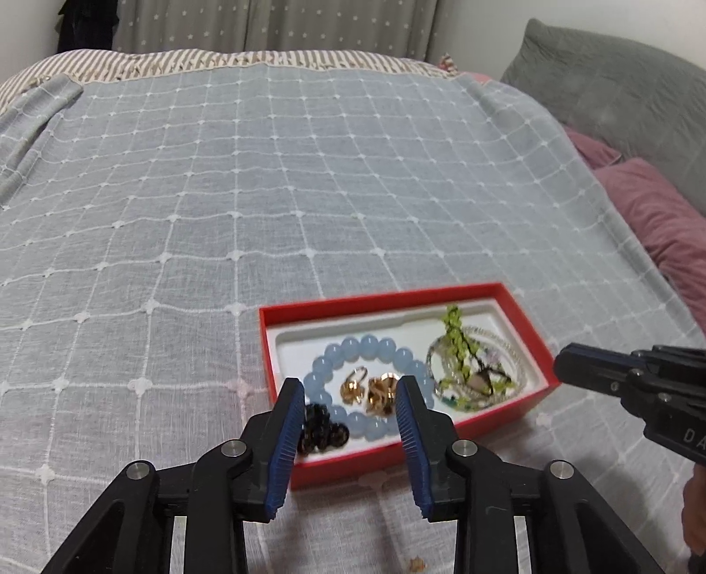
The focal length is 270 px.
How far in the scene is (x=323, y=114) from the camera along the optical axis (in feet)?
1.948

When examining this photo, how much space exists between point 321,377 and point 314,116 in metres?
0.587

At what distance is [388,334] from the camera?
206 mm

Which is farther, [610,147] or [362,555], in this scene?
[610,147]

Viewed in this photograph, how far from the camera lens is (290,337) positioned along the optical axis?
0.619ft

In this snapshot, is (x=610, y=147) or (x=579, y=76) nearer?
(x=610, y=147)

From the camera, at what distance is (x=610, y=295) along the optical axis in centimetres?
35.8

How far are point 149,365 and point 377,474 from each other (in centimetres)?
17.2

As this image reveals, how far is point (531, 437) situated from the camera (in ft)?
0.667

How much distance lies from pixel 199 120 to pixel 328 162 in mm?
308

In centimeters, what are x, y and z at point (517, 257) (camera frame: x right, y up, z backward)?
(21.6, 5.1, -38.5)

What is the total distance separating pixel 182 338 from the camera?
216 millimetres

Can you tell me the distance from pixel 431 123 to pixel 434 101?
0.319 ft

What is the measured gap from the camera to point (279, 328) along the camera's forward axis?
0.619ft

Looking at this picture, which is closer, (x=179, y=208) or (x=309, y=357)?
(x=309, y=357)

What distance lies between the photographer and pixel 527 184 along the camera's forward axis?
0.564 metres

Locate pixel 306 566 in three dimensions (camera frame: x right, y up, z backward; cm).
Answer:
(-2.5, -14.5, -12.7)
